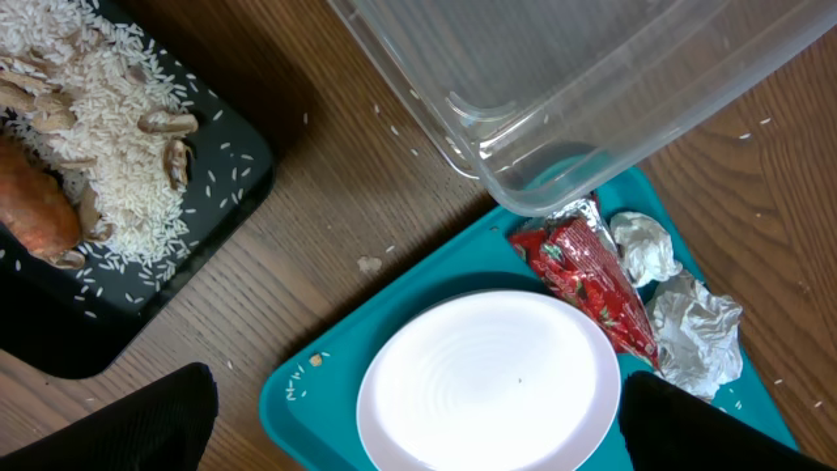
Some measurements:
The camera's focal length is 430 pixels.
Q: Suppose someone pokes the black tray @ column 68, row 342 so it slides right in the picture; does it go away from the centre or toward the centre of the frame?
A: Toward the centre
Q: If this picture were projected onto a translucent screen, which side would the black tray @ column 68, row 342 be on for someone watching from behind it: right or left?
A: Right
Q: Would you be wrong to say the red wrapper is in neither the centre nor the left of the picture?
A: No
